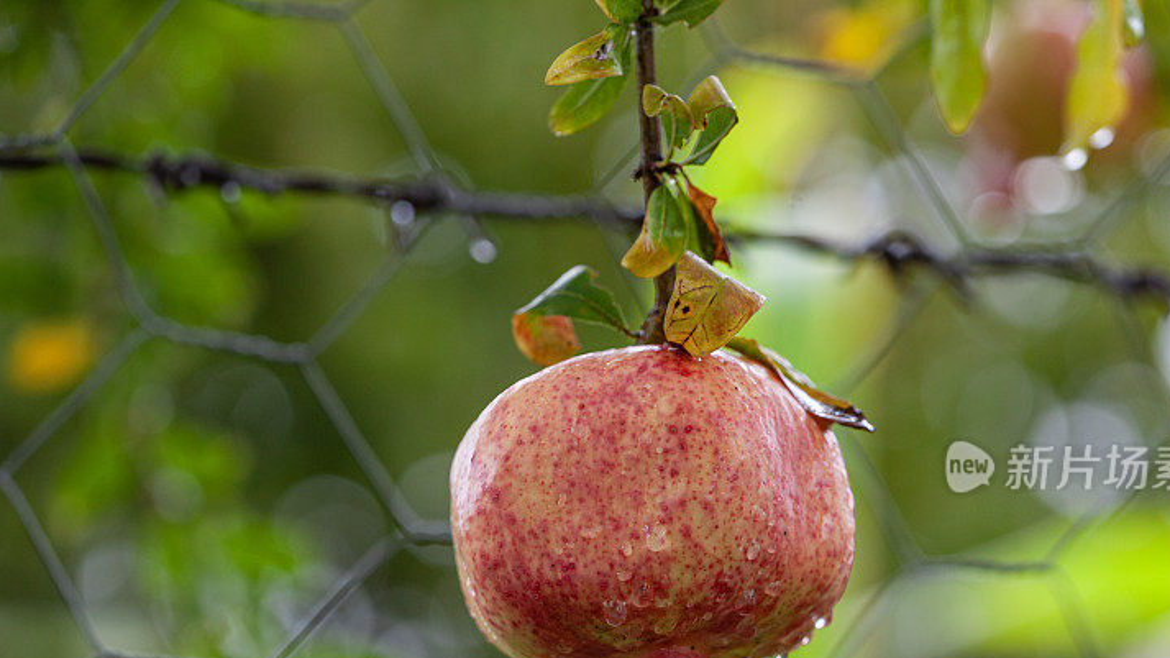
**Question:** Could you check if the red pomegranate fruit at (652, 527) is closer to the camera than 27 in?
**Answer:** yes

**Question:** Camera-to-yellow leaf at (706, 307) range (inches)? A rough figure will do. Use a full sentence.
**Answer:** The yellow leaf at (706, 307) sits 14 in from the camera.

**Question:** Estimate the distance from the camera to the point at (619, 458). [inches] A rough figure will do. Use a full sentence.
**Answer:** The camera sees the point at (619, 458) at a depth of 14 in.

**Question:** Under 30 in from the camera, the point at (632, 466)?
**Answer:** yes

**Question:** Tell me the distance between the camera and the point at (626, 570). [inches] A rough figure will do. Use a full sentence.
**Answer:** In camera coordinates, the point at (626, 570) has a depth of 13 in.

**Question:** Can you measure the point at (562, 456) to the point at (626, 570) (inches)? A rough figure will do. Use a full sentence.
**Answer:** From the point at (562, 456) to the point at (626, 570) it is 1 in.

